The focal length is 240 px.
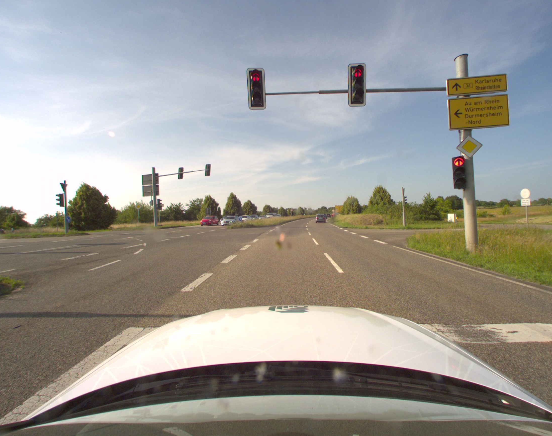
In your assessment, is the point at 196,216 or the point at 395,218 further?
the point at 196,216

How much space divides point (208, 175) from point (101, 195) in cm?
2457

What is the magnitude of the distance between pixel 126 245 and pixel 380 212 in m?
28.1

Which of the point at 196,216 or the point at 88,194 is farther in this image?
the point at 196,216

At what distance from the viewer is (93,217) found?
1544 inches

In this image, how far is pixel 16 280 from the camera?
575 cm

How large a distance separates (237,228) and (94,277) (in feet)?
67.4

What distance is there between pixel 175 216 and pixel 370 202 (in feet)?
189

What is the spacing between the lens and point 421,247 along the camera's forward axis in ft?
32.8

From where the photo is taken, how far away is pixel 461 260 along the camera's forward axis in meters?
7.49

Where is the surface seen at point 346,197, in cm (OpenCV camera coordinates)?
(2263, -630, 7550)

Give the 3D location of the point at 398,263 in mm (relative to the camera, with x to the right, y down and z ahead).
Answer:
(3769, 1383, 7292)

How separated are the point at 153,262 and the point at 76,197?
42182mm

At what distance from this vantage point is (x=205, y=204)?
68.3 metres

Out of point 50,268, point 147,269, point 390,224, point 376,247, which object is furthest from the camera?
point 390,224

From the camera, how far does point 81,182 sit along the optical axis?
4015 cm

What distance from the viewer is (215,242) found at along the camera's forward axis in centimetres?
1386

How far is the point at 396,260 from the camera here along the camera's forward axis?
7.75m

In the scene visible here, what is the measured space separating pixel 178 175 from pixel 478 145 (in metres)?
28.3

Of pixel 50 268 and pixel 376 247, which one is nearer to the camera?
pixel 50 268

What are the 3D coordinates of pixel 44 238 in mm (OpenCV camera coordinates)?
(-18682, 1609, 20352)

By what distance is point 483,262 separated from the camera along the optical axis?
22.1ft

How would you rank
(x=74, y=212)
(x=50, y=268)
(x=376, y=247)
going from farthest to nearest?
(x=74, y=212), (x=376, y=247), (x=50, y=268)
